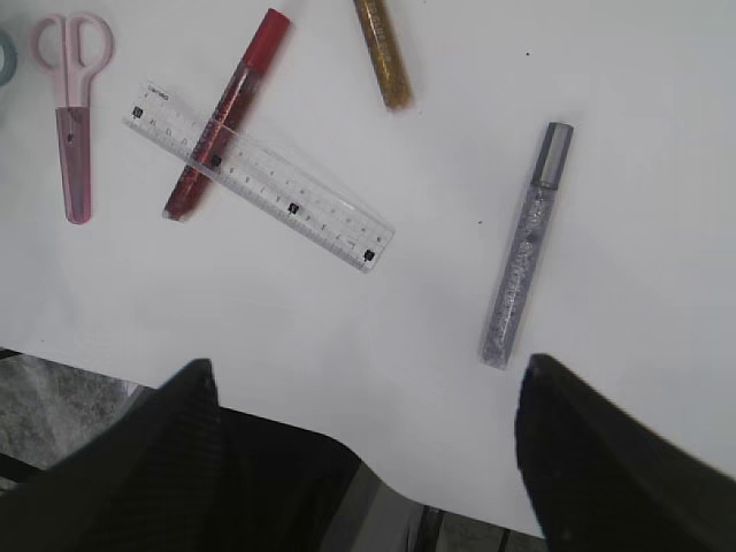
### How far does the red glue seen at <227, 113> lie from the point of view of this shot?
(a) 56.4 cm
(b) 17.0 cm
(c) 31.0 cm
(c)

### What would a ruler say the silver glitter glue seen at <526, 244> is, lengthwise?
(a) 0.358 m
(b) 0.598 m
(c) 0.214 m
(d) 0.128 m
(d)

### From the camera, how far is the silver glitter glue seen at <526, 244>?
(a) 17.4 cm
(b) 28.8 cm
(b)

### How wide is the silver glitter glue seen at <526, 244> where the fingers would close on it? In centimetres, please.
1.5 cm

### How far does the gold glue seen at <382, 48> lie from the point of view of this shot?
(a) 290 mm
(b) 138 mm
(a)

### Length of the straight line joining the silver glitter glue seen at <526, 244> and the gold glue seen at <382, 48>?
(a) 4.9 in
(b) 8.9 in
(a)

